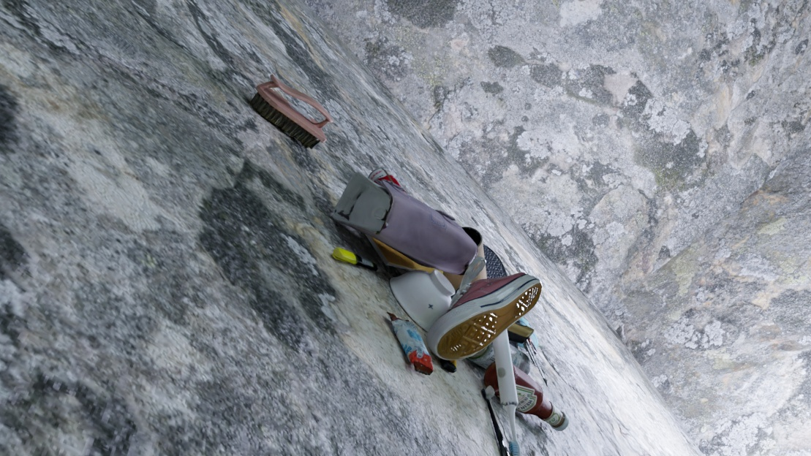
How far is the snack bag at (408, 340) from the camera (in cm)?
89.7
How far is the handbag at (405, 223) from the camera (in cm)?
106.0
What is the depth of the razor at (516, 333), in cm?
115.3
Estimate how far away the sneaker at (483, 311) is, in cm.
102.3
